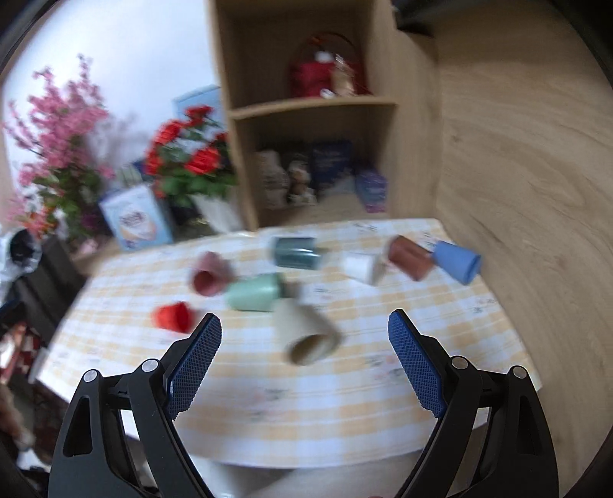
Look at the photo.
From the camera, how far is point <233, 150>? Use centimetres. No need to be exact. 53 centimetres
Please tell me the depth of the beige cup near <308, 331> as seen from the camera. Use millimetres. 322 millimetres
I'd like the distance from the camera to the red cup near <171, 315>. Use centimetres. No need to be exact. 39 centimetres
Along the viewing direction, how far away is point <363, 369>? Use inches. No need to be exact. 13 inches
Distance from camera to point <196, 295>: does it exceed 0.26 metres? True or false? true
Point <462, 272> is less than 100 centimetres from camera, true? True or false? true
